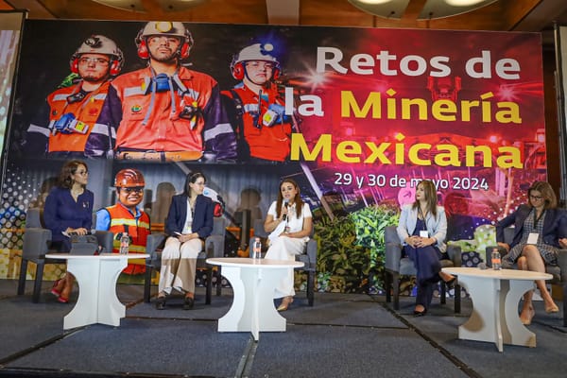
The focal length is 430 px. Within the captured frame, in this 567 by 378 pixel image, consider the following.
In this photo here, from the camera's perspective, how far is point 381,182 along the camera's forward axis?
5152 mm

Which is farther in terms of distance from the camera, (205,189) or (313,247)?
(205,189)

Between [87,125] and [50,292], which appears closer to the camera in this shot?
[50,292]

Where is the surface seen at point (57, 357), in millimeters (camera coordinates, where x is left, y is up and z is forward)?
(1147, -855, 2156)

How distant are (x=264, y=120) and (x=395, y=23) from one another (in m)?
2.46

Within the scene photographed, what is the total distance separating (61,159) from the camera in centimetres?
523

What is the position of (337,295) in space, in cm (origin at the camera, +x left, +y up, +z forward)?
(-62, -120, 482)

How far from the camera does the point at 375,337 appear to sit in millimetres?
2812

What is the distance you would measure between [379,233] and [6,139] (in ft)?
14.9

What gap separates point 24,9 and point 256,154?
343 centimetres

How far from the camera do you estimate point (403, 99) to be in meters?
5.30

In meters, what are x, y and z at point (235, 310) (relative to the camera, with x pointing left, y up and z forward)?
(0.33, -0.83, 2.91)

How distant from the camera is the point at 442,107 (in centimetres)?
528

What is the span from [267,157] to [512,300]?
3151 mm

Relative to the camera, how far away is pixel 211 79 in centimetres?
538

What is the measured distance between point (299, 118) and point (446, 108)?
183 centimetres

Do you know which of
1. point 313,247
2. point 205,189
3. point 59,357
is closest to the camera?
point 59,357

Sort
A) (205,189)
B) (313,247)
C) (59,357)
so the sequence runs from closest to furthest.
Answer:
(59,357) → (313,247) → (205,189)

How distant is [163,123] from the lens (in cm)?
527

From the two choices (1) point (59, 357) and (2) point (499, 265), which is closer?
(1) point (59, 357)

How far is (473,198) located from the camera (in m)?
5.09

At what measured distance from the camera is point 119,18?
606cm

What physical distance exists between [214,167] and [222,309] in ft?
6.64
